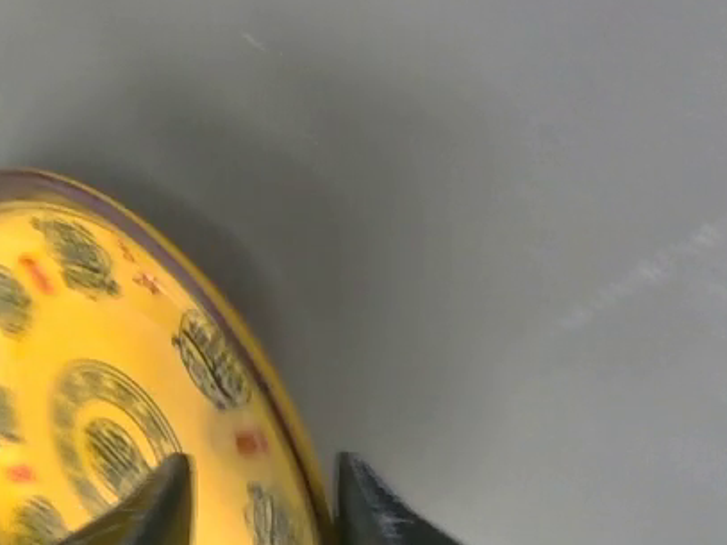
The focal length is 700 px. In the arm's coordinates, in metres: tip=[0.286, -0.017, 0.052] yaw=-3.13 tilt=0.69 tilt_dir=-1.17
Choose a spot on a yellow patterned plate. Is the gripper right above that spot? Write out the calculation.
Yellow patterned plate: pixel (77, 356)
Spot straight below the gripper: (264, 467)
Gap right in the image ≈ -0.055 m
Gap up in the image ≈ 0.016 m
Image right, in the arm's axes = (cos(yaw), sin(yaw)) = (cos(-3.13), sin(-3.13)) = (-1.000, -0.012)
Image up, in the arm's axes = (-sin(yaw), cos(yaw)) = (0.012, -1.000)
Move = gap right × image right + gap up × image up = -0.055 × (-1.000, -0.012) + 0.016 × (0.012, -1.000) = (0.055, -0.015) m
Goal = tip + move = (0.286, -0.017) + (0.055, -0.015) = (0.341, -0.032) m
Length of the move = √(0.055² + (-0.015)²) = 0.057 m
Lined up (within 0.02 m)? 0.057 ≥ 0.02, so no
